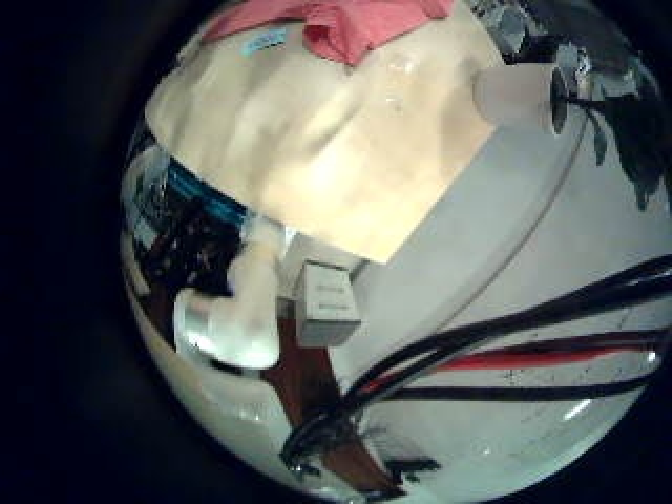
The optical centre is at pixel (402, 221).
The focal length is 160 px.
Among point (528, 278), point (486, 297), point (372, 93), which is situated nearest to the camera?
point (372, 93)

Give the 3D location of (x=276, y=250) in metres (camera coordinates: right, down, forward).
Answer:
(-0.247, 0.056, 0.250)

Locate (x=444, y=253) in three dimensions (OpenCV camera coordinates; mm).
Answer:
(229, 176, 862)

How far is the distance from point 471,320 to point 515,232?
0.466 meters

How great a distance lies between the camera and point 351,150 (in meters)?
0.293

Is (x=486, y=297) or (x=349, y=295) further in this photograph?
(x=349, y=295)

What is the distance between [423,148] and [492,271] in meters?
0.636

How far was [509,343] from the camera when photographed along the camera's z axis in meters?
0.481

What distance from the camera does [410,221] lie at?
45.5cm

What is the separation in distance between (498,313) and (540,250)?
0.333 m

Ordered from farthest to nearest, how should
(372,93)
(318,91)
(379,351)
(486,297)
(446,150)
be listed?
(379,351)
(486,297)
(446,150)
(372,93)
(318,91)

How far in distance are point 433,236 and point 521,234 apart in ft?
1.604

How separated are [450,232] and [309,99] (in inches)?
33.46

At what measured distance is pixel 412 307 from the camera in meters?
0.861

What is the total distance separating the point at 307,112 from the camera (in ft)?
0.722

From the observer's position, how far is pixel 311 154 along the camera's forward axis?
26.3cm

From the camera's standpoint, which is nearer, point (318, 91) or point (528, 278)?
point (318, 91)

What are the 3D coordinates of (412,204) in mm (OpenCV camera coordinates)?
(25, -47, 428)

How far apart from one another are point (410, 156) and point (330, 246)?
1077mm

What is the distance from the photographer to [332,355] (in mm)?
1071

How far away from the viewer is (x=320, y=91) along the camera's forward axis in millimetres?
209

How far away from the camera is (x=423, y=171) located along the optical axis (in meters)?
0.388
